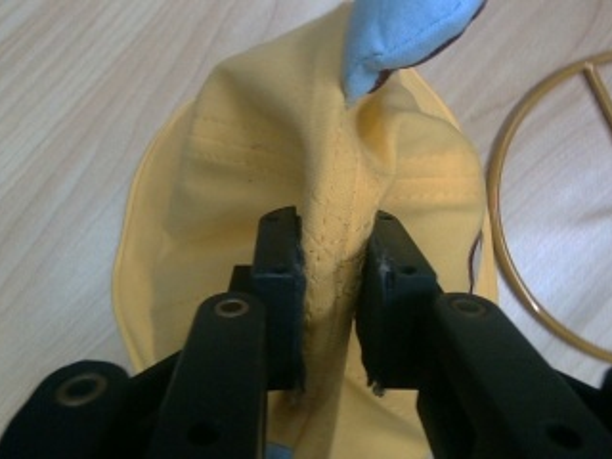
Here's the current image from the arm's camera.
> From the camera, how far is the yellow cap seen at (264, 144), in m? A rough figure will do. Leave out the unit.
0.12
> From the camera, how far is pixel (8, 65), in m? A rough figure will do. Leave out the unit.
0.22
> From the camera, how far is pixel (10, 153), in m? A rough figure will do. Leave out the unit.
0.21
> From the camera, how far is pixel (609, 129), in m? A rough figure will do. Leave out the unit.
0.22
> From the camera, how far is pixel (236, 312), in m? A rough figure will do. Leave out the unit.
0.07
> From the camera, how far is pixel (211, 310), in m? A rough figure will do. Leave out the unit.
0.07
